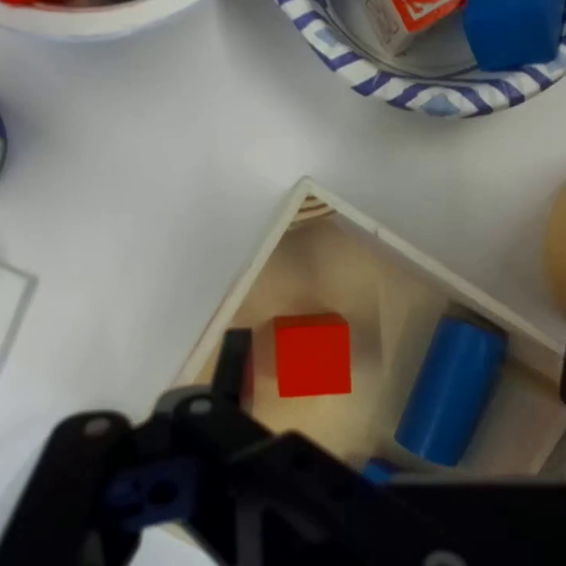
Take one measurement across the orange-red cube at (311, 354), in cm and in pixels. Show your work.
Real size ≈ 3.2 cm
Edge pixels: (273, 357), (350, 353)
Apparent size = √((350 - 273)² + (357 - 353)²) = 77 px
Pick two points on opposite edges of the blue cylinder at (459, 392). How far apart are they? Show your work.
Real size ≈ 3.2 cm
Edge pixels: (417, 376), (488, 404)
Apparent size = √((488 - 417)² + (404 - 376)²) = 76 px
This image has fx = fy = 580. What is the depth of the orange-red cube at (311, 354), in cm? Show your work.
Depth = focal length × real size / apparent size = 580 × 3.2 / 77 = 24.1 cm
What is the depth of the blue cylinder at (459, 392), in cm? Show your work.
Depth = focal length × real size / apparent size = 580 × 3.2 / 76 = 24.4 cm
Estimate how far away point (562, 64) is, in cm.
22.8
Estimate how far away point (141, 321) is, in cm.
25.7
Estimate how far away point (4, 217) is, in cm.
24.7
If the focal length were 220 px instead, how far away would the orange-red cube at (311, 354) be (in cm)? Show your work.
Depth = focal length × real size / apparent size = 220 × 3.2 / 77 = 9.1 cm
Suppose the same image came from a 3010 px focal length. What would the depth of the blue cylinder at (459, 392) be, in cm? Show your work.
Depth = focal length × real size / apparent size = 3010 × 3.2 / 76 = 126.7 cm
